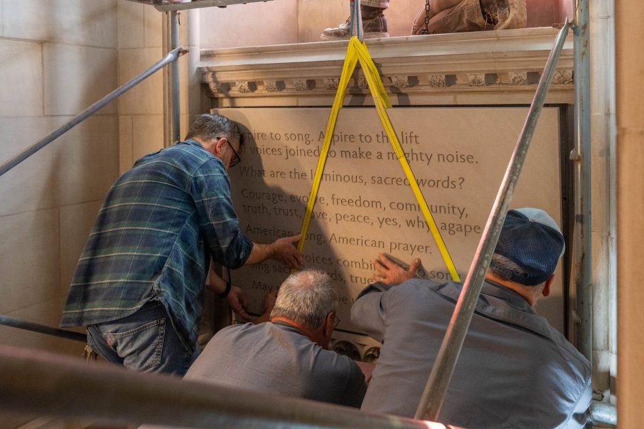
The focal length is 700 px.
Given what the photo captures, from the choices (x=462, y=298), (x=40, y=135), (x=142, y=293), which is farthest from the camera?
(x=40, y=135)

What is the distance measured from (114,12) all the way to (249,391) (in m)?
3.21

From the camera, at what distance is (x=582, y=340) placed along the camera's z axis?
2.38 meters

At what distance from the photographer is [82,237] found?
3.57m

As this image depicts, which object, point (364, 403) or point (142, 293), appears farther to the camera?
point (142, 293)

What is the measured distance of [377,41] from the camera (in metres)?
2.90

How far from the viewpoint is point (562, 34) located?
2.18 meters

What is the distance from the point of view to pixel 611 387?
2.33 metres

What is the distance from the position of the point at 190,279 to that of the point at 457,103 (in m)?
1.29

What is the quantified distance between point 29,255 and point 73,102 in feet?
2.52

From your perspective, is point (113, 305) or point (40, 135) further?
point (40, 135)

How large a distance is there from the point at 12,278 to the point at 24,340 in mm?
307

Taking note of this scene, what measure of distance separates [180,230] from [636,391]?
2.17m

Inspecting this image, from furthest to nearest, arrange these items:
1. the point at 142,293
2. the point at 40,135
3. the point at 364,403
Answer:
1. the point at 40,135
2. the point at 142,293
3. the point at 364,403

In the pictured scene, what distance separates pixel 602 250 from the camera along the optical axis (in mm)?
2339

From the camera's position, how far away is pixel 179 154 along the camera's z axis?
2918mm

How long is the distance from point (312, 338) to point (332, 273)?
0.74 meters

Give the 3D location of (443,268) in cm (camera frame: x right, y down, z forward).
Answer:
(49, 22, 282)

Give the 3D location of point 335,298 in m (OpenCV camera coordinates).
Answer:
(0.05, 0.30, 2.49)

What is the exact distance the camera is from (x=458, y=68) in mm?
2689

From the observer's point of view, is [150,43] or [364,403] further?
[150,43]

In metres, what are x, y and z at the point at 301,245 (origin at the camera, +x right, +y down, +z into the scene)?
(-0.09, 0.14, 3.20)

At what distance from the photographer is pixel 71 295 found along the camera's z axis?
9.41 ft
